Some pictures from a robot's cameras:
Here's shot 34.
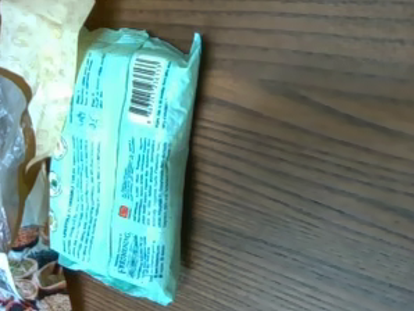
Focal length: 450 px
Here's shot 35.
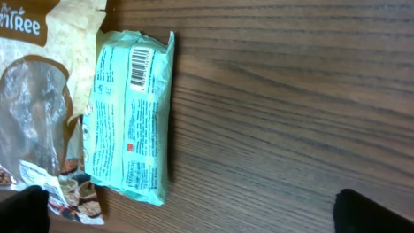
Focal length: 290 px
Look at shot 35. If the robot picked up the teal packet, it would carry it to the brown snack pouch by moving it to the left in the frame.
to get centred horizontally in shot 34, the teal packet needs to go right.
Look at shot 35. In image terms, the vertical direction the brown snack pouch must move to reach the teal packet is down.
